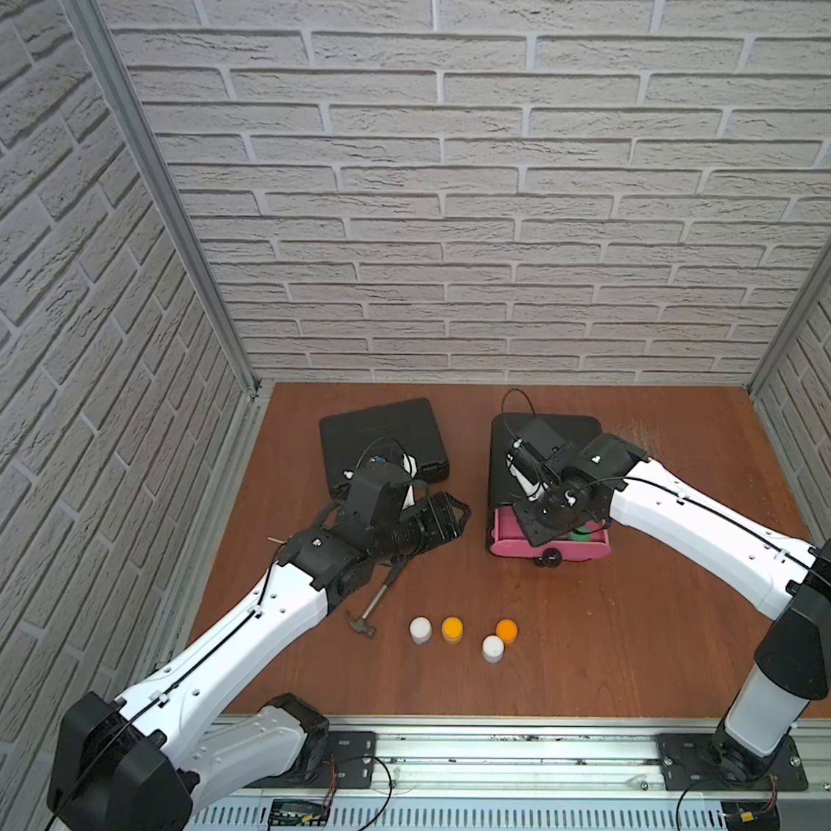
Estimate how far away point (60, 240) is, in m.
0.690
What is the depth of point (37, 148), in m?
0.651
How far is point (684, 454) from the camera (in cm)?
112.2
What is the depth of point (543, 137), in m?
0.848
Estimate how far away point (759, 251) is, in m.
1.011
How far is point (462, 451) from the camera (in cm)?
111.4
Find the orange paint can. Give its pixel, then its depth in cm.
(506, 629), 84.4 cm
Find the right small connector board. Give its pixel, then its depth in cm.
(749, 823), 72.0 cm
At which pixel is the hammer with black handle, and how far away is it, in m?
(362, 625), 0.872 m
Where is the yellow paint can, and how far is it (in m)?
(452, 630), 0.852 m
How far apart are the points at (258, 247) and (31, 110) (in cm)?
38.3
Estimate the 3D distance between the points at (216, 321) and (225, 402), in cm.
18.2
